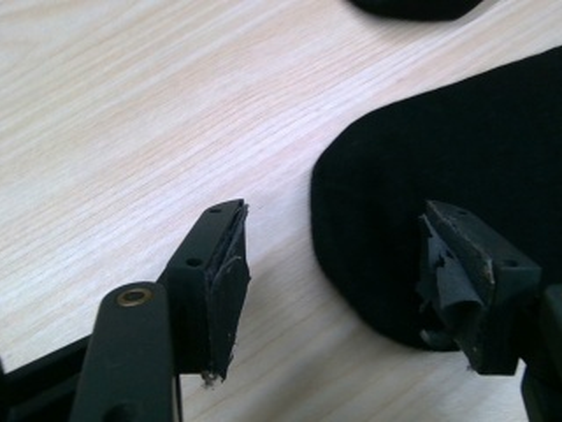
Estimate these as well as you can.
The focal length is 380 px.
| range to the spot at pixel (250,102) (centimeters) | 14.2 |
| the spot at pixel (320,352) depth (centimeters) | 10.8 |
| the spot at pixel (547,266)–the spot at pixel (452,192) distance (centimeters) | 3.1 |
| the spot at pixel (334,44) distance from lens (centimeters) | 15.1 |
| 3D distance between the spot at pixel (334,44) and the spot at pixel (320,352) (centimeters) | 11.5 |
| the spot at pixel (309,247) camera range (centimeters) | 12.0 |
| estimated depth of the spot at pixel (499,380) (centimeters) | 10.1 |
